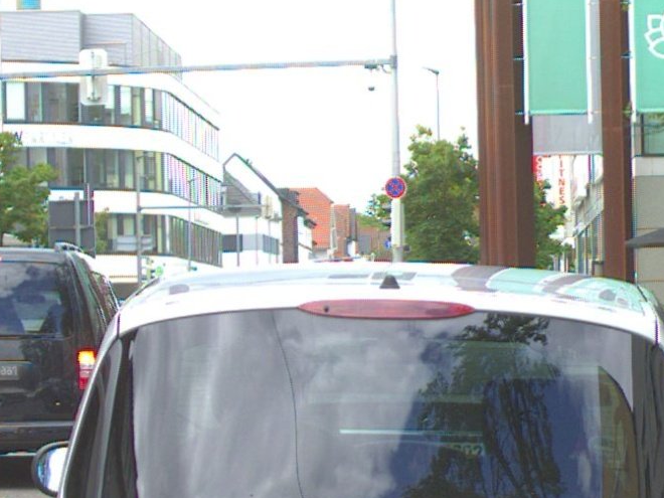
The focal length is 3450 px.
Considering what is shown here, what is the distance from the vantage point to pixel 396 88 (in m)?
65.3

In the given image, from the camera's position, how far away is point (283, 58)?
215ft

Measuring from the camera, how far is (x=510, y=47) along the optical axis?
78.5 meters

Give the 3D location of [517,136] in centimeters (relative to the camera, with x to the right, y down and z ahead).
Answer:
(381, -230, 7063)

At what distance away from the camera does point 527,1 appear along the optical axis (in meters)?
64.7

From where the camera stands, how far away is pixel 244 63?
65.4 m

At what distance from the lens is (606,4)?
2550 inches

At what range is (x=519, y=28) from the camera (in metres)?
70.6

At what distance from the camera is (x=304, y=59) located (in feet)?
215

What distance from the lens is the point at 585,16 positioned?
213 ft
